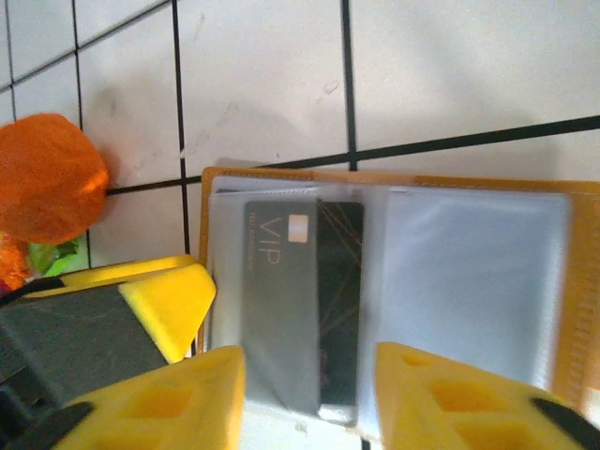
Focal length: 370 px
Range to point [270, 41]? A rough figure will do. Roughly 7 inches.
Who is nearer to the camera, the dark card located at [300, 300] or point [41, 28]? The closer one is the dark card located at [300, 300].
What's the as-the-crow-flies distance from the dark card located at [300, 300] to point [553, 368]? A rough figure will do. About 4 inches, straight-line.
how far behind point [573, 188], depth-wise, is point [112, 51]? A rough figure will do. Point [112, 51] sits 5 inches further back.
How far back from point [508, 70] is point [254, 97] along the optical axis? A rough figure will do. Point [254, 97] sits 2 inches further back.
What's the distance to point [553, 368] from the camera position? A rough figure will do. Somewhere near 5 inches.
